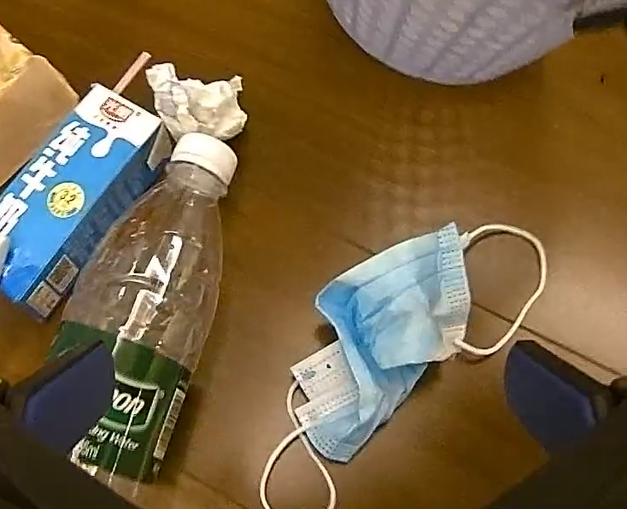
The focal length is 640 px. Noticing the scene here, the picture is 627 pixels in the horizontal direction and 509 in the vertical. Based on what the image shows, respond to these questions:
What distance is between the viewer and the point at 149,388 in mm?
246

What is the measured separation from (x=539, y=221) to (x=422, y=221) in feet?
0.216

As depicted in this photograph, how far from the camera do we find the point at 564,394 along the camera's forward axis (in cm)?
10.9

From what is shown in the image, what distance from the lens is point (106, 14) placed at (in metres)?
0.395

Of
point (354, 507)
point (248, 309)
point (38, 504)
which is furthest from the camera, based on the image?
point (248, 309)

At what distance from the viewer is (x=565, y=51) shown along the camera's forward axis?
38.1cm

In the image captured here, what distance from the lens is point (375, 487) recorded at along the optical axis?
0.281 m

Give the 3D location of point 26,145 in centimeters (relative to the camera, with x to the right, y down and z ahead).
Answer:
(-16.2, -5.9, 32.8)

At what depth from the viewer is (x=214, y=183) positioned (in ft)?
0.996

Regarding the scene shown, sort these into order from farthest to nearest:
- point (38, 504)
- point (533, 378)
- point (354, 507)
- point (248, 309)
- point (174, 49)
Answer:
1. point (174, 49)
2. point (248, 309)
3. point (354, 507)
4. point (533, 378)
5. point (38, 504)

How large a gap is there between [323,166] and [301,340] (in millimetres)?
98

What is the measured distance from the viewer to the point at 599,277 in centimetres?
32.0

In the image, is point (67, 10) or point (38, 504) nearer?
point (38, 504)

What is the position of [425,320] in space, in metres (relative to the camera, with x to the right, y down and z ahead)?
(0.048, 0.029, 0.268)

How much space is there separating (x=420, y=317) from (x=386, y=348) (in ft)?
0.064

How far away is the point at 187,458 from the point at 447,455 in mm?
121

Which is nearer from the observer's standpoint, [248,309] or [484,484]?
[484,484]

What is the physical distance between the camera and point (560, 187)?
1.119 feet

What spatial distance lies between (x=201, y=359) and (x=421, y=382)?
0.350 feet

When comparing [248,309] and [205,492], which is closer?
[205,492]

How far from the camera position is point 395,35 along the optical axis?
1.030ft

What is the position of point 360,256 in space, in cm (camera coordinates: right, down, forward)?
(2.4, 0.1, 32.6)

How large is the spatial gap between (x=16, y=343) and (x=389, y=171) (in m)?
0.221
